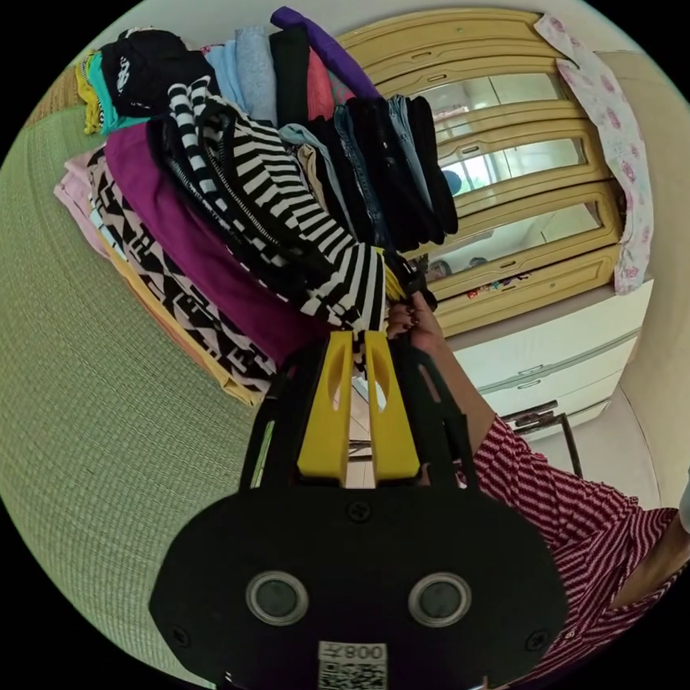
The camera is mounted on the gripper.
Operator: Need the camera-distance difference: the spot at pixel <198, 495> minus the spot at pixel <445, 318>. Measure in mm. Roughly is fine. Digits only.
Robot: -1152
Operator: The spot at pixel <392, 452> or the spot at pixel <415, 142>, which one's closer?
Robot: spot at pixel <392, 452>
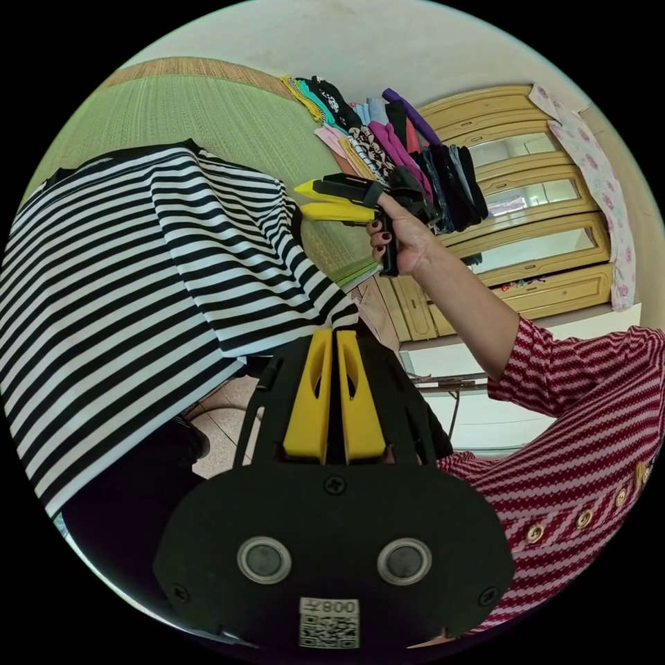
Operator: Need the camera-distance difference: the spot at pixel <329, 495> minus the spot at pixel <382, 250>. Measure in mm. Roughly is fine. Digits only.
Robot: -201
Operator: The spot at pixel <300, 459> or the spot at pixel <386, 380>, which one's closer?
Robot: spot at pixel <300, 459>
